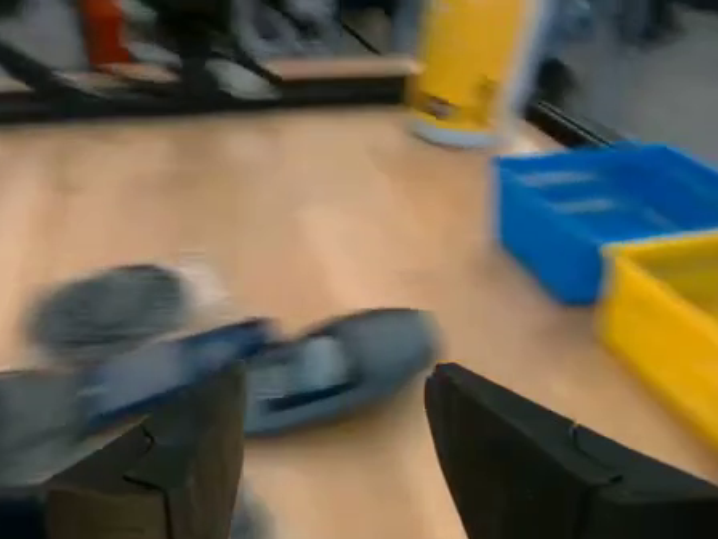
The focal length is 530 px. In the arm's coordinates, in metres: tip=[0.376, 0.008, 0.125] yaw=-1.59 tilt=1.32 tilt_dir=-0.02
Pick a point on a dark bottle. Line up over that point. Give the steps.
Dark bottle: pixel (340, 361)
Spot straight below the gripper: below the picture
Gap right in the picture ≈ 0.013 m
Gap up in the picture ≈ 0.100 m
Picture right, in the arm's axes = (cos(yaw), sin(yaw)) = (cos(-1.59), sin(-1.59)) = (-0.019, -1.000)
Picture up, in the arm's axes = (-sin(yaw), cos(yaw)) = (1.000, -0.019)
Move = gap right × picture right + gap up × picture up = 0.013 × (-0.019, -1.000) + 0.100 × (1.000, -0.019) = (0.100, -0.015) m
New position = tip + move = (0.376, 0.008) + (0.100, -0.015) = (0.476, -0.007) m
Length of the move = √(0.100² + (-0.015)²) = 0.101 m
Lined up before moving (within 0.02 m)? 0.101 ≥ 0.02, so no
